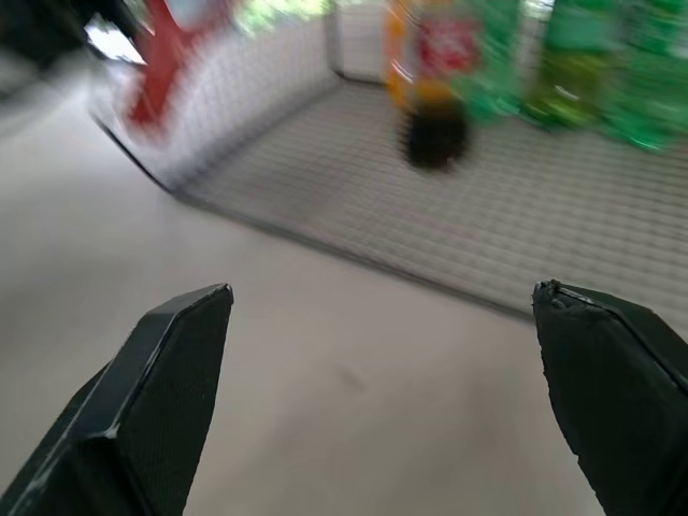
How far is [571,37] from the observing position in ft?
1.01

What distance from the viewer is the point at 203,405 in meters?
0.08

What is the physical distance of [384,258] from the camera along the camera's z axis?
0.25 metres

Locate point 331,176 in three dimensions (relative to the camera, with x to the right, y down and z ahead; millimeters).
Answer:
(-6, -61, 317)

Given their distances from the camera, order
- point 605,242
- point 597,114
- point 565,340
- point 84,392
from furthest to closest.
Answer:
point 597,114, point 605,242, point 565,340, point 84,392

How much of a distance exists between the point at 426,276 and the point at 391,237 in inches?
1.56

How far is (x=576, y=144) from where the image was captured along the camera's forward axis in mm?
335

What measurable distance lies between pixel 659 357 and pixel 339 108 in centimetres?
37.3

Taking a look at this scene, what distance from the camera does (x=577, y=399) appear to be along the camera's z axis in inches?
3.20

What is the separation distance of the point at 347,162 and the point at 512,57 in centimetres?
15.9

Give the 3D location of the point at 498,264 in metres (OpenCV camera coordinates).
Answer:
(0.090, 0.004, 0.240)

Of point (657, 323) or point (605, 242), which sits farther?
point (605, 242)

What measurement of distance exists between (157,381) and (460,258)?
20.8 cm

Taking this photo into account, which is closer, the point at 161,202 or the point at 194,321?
the point at 194,321

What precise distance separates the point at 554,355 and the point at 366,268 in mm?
161

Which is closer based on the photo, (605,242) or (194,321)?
(194,321)

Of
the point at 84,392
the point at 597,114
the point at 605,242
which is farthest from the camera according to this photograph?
the point at 597,114

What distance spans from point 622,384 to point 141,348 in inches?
3.06

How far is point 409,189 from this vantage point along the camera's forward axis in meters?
0.30

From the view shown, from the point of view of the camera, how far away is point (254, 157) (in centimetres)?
34.2

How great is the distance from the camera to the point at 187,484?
72mm

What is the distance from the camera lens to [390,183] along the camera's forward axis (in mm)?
306

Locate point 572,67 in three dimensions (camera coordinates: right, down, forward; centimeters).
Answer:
(17.6, -14.5, 31.6)
